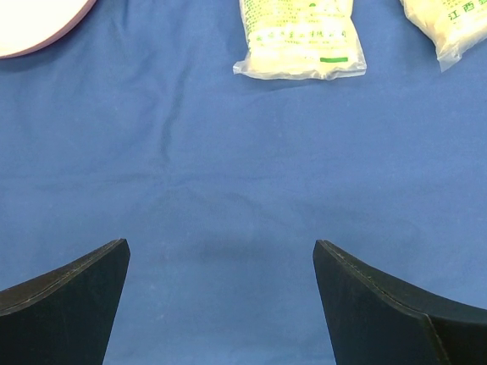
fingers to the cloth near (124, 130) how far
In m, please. 0.155
